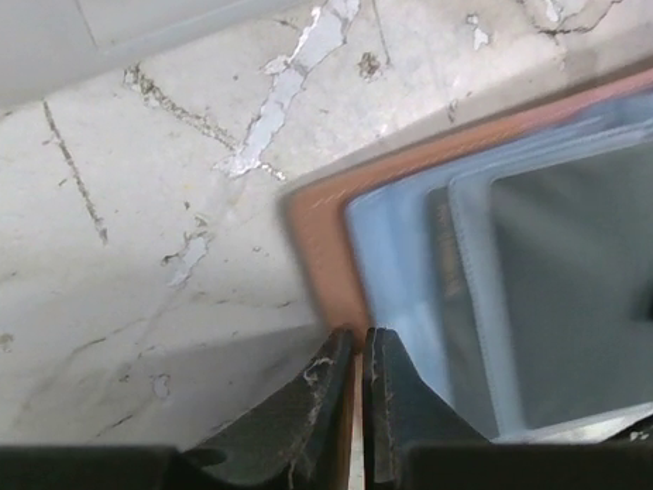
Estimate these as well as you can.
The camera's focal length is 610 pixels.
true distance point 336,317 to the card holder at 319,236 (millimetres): 21
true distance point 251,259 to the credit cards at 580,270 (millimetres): 83
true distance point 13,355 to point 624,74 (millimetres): 168
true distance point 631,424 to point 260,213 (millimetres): 173
